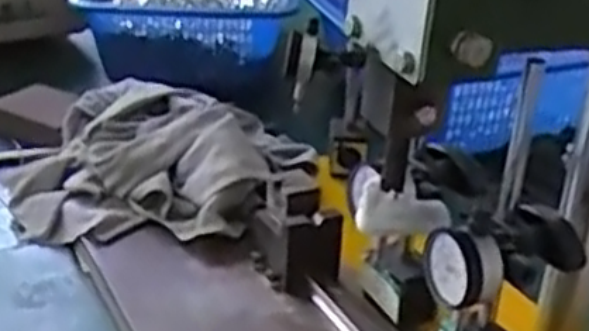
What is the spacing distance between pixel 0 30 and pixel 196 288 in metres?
0.528

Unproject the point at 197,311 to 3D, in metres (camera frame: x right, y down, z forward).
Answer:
(-0.062, 0.094, 0.617)

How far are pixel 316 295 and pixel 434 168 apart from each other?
12.5 centimetres

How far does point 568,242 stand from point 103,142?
379 mm

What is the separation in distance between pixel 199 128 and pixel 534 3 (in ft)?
1.178

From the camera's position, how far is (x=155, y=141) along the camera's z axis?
0.733 m

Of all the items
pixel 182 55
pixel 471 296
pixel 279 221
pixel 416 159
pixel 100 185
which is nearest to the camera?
pixel 471 296

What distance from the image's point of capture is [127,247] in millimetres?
680

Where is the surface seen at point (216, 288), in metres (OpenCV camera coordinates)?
(-0.052, 0.081, 0.638)

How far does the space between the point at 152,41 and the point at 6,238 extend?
1.030 feet

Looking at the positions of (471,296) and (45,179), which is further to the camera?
(45,179)

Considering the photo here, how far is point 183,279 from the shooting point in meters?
0.648

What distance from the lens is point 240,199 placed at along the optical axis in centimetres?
70.0

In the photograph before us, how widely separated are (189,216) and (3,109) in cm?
31.9

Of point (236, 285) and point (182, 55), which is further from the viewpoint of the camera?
point (182, 55)

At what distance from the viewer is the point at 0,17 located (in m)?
1.029

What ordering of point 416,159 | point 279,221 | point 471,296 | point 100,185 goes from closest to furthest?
point 471,296
point 416,159
point 279,221
point 100,185

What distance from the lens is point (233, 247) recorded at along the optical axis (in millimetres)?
676

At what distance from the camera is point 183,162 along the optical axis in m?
0.719

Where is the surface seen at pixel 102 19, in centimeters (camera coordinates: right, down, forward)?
(-19.0, -14.5, 94.2)

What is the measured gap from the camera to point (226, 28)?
0.970 metres

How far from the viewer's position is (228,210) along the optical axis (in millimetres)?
695

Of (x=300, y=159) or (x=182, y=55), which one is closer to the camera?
(x=300, y=159)
